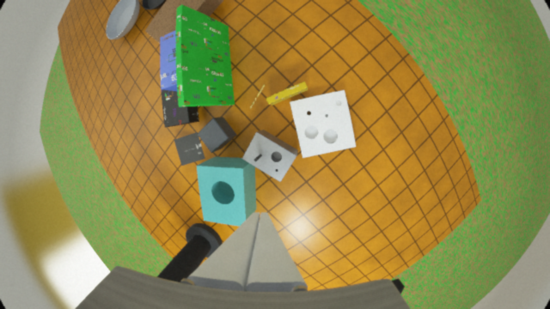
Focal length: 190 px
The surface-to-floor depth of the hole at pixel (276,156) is 2 cm.
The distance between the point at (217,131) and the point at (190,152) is 10 cm.
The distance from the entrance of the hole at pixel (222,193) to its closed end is 3 cm.
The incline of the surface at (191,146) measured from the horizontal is 21°.
